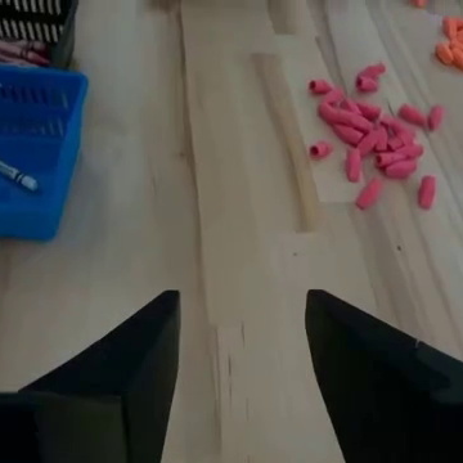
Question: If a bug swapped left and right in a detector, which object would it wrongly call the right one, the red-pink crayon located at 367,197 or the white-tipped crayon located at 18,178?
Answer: the white-tipped crayon

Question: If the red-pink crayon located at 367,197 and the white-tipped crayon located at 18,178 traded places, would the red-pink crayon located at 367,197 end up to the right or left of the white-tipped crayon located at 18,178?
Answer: left

